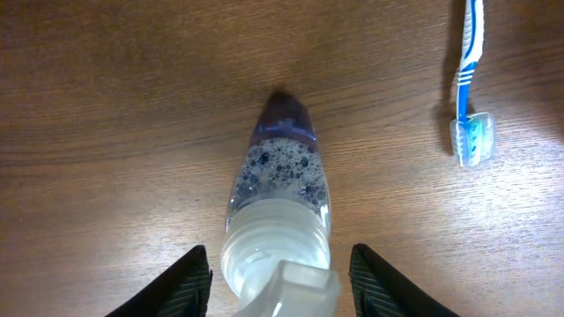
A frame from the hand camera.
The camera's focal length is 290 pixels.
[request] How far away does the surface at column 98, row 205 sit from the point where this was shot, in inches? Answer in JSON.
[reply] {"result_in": 9.8}
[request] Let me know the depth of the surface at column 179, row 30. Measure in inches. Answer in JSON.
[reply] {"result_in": 7.6}
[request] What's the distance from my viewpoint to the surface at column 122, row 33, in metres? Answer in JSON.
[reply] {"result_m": 0.194}
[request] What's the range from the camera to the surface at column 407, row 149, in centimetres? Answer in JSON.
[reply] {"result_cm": 21.8}
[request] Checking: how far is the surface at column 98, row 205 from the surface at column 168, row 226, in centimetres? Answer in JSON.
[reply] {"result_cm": 6.4}
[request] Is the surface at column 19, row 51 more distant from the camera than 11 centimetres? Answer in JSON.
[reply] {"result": true}
